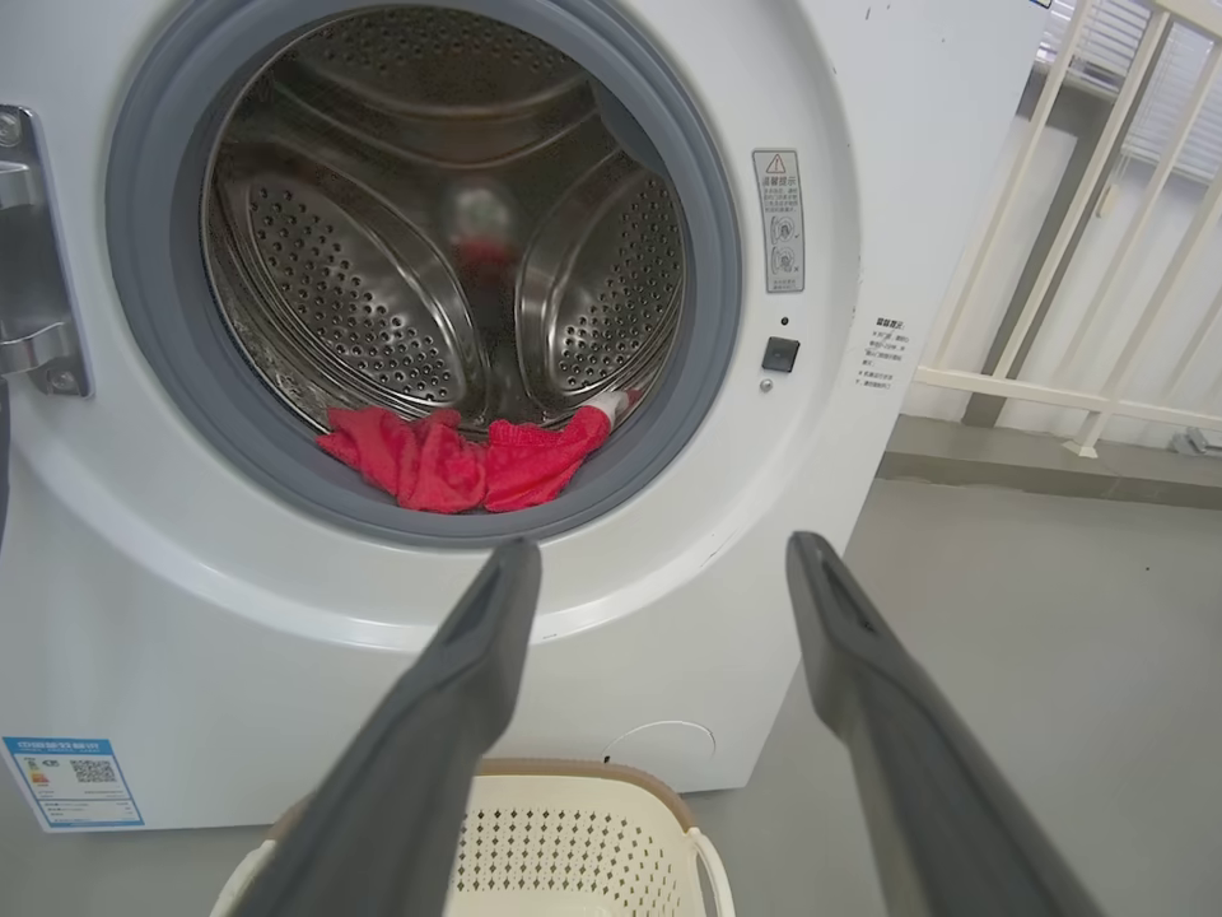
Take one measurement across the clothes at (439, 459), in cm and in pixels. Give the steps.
Real size ~ 16.7 cm
Edge pixels: (342, 461), (589, 456)
Size in pixels = sqrt((589 - 342)**2 + (461 - 456)**2) = 247 px
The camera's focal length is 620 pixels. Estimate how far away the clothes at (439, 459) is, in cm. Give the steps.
Depth = focal length * real size / size in pixels = 620 * 16.7 / 247 = 41.9 cm
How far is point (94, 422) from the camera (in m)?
0.33
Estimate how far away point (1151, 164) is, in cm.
142.5
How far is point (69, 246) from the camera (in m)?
0.29
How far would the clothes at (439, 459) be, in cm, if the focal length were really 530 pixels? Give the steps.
Depth = focal length * real size / size in pixels = 530 * 16.7 / 247 = 35.8 cm
